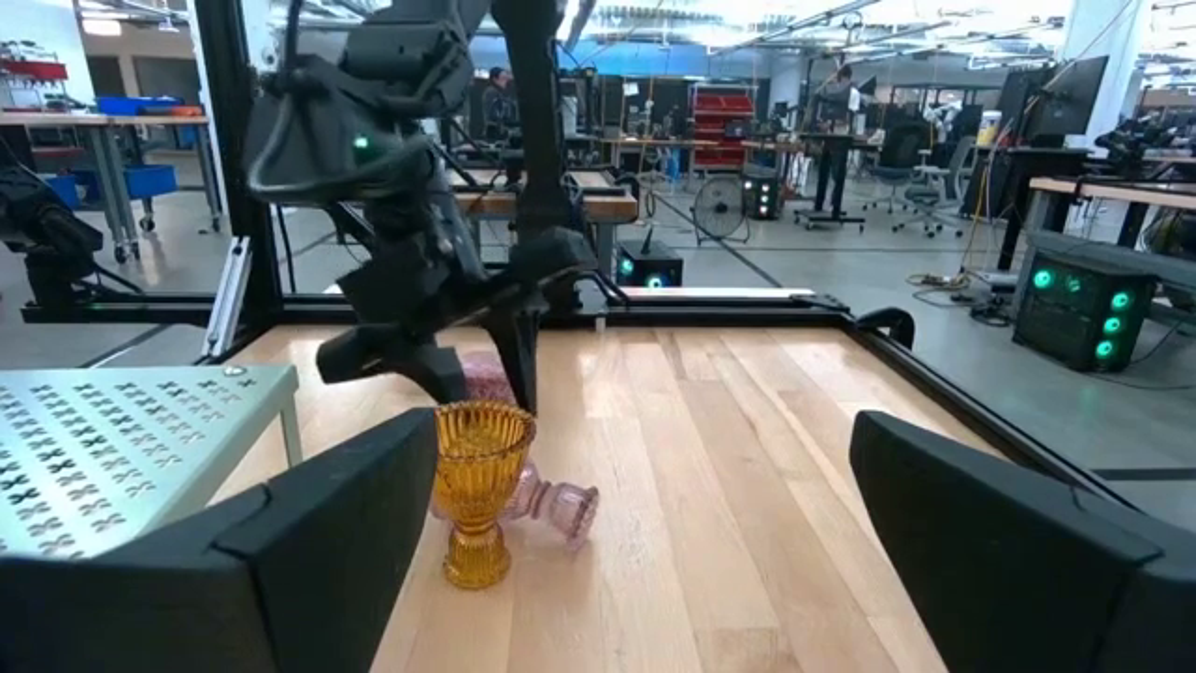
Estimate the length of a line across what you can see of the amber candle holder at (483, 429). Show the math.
Real size ≈ 10.4 cm
Edges: (480, 588), (485, 403)
Apparent size = sqrt((485 - 480)^2 + (588 - 403)^2) = 185 px
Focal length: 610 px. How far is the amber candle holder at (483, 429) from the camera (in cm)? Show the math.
Distance = focal length * real size / apparent size = 610 * 10.4 / 185 = 34.3 cm
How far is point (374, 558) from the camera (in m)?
0.083
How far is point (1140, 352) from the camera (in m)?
3.098
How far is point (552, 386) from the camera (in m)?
0.593
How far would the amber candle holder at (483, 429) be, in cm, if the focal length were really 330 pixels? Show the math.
Distance = focal length * real size / apparent size = 330 * 10.4 / 185 = 18.6 cm
